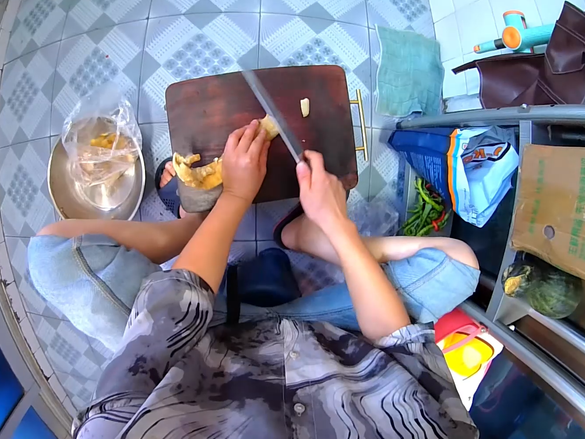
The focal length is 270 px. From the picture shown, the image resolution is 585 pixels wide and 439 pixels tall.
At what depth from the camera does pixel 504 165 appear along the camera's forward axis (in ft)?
1.339

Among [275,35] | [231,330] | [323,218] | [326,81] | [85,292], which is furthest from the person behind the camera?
[275,35]

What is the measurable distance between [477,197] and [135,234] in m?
0.639

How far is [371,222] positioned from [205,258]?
0.485 m

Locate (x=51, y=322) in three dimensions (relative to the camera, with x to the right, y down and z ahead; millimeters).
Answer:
(-883, 391, 650)

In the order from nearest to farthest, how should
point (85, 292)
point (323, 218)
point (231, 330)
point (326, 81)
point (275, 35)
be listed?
1. point (85, 292)
2. point (231, 330)
3. point (323, 218)
4. point (326, 81)
5. point (275, 35)

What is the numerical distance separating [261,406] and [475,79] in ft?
2.835

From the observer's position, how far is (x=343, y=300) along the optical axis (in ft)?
1.573

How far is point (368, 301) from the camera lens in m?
0.383

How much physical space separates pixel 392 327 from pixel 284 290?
379mm

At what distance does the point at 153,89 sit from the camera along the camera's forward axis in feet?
1.832

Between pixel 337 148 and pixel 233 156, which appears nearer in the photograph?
pixel 233 156

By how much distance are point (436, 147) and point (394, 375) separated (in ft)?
1.463

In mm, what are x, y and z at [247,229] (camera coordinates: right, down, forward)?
(-113, 25, 686)

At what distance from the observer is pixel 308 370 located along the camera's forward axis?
0.287 m

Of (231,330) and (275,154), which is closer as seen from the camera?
(231,330)

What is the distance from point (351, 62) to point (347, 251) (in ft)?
1.727

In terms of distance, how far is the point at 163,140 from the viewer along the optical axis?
0.590 meters

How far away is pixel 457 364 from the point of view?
469mm

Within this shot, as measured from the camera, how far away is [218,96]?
451 mm

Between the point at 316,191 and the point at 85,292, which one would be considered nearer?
the point at 85,292

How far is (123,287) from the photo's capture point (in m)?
0.297

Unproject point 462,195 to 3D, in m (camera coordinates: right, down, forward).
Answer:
(0.346, -0.045, 0.472)
